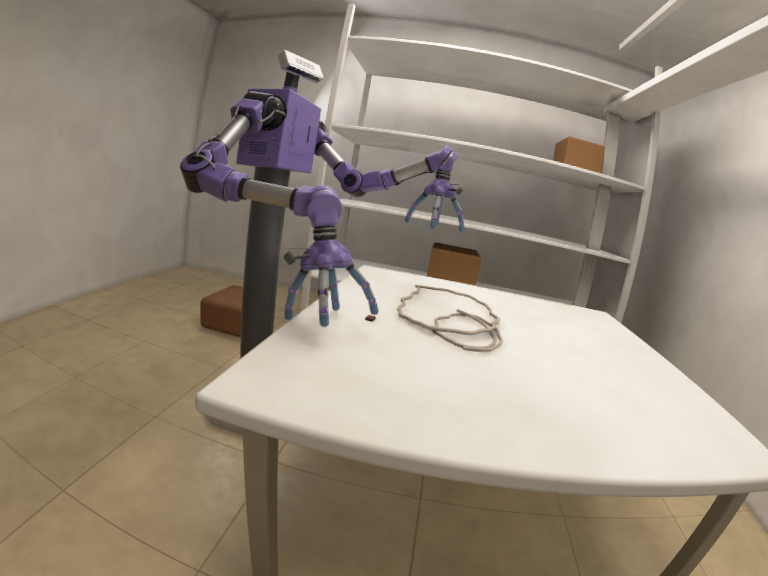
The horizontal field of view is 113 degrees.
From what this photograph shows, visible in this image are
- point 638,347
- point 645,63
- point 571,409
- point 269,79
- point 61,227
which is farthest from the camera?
point 269,79

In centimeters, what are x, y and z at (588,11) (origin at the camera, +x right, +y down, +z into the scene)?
(158.3, -214.0, 218.2)

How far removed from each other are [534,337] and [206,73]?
421.6 cm

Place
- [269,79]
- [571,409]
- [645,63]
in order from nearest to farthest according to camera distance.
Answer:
[571,409], [645,63], [269,79]

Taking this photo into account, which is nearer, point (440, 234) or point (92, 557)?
point (92, 557)

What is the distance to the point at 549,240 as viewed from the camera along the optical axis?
2.384 meters

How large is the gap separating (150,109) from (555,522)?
4183 mm

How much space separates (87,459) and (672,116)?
15.044 ft

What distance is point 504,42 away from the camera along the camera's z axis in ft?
9.926

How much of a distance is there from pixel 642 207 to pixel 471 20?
227.1 cm

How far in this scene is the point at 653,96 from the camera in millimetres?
1723

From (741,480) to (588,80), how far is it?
2.405 metres

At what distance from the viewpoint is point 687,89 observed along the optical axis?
4.719 ft

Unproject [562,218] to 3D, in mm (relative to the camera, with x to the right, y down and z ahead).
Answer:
(1654, -644, 3309)

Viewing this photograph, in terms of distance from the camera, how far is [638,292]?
3055mm

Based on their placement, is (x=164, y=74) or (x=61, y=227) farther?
(x=164, y=74)

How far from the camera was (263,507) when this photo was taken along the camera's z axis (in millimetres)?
687

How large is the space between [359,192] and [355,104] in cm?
223.7

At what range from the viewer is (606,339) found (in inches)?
49.43

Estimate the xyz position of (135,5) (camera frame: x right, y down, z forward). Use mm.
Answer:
(-2109, -2397, 2201)

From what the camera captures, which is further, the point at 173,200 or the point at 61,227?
the point at 173,200

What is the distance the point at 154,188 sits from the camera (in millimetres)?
3278

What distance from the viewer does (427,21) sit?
10.139 feet
